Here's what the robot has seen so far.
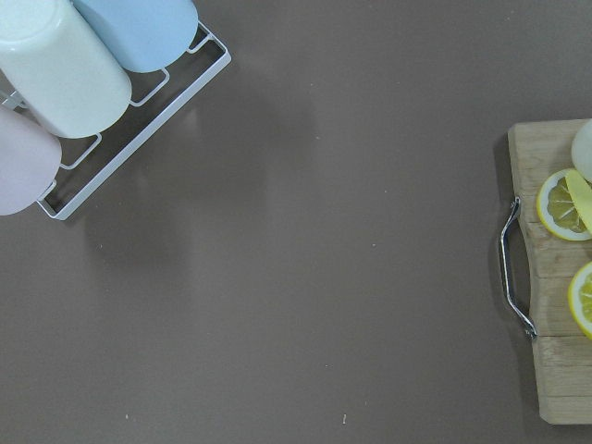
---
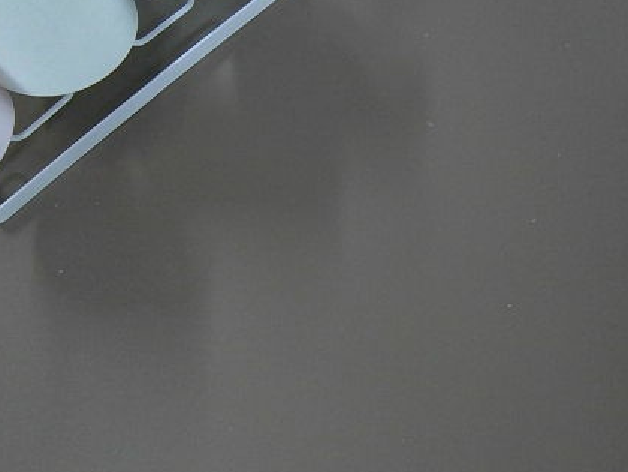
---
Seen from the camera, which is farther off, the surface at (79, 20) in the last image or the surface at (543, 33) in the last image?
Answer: The surface at (543, 33) in the last image.
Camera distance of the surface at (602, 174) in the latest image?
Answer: ~37.3 cm.
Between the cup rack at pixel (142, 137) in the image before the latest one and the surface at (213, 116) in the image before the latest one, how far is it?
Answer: ~7.1 cm.
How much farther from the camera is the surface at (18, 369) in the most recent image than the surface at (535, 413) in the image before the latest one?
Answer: 6.2 cm.
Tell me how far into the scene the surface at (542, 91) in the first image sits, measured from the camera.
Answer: ~37.9 cm.
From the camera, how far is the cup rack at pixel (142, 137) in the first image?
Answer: ~41.4 cm.
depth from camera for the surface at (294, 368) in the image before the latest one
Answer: ~36.8 cm.
